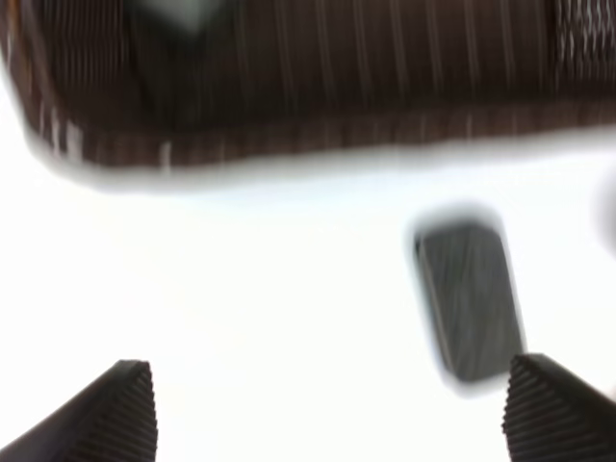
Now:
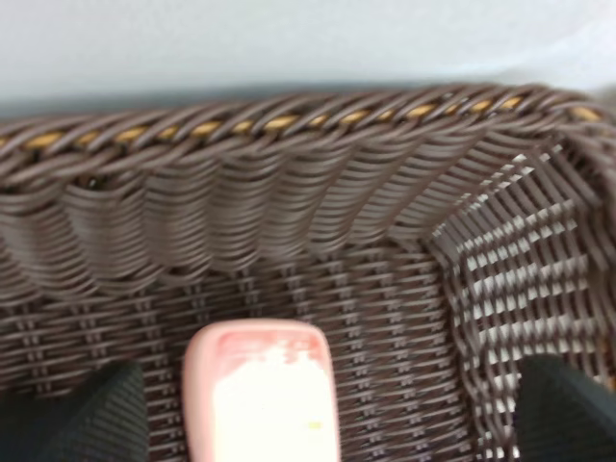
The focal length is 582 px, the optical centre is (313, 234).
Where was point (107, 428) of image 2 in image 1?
on the gripper
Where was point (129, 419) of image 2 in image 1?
on the gripper
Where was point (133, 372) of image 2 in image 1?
on the gripper
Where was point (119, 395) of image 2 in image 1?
on the gripper
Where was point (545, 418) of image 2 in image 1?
on the gripper
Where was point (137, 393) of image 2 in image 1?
on the gripper
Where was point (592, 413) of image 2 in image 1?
on the gripper
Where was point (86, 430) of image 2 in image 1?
on the gripper
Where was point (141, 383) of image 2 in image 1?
on the gripper
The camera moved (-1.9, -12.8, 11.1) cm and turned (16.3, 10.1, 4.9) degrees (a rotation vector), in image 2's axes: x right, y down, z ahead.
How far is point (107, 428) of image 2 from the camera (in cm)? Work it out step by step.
Same point in image 1: it moves with the camera, so can't triangulate
Estimated depth ≈ 10.2 cm
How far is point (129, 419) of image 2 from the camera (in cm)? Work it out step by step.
Same point in image 1: it moves with the camera, so can't triangulate
Estimated depth ≈ 11.3 cm
